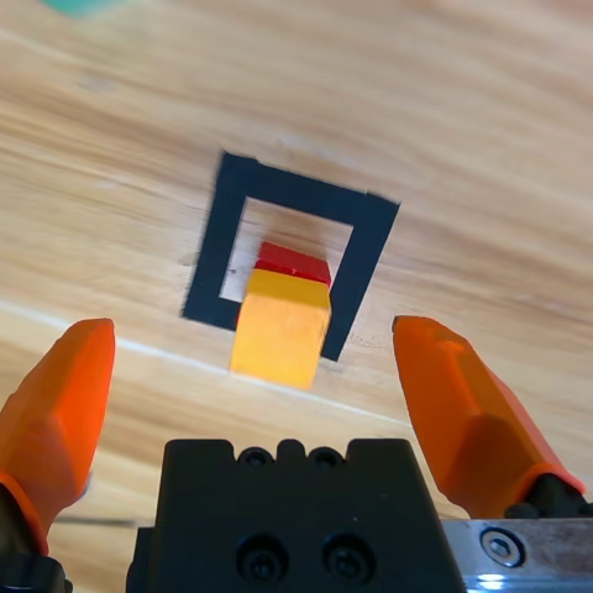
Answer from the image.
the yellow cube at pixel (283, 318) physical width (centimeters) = 3.8
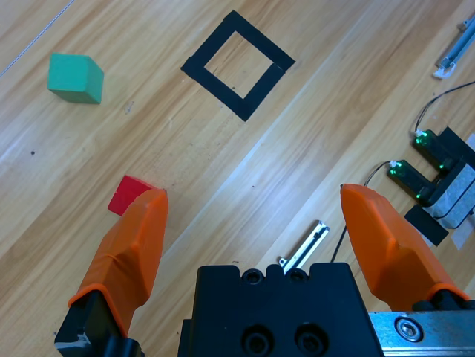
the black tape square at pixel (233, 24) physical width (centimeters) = 10.1
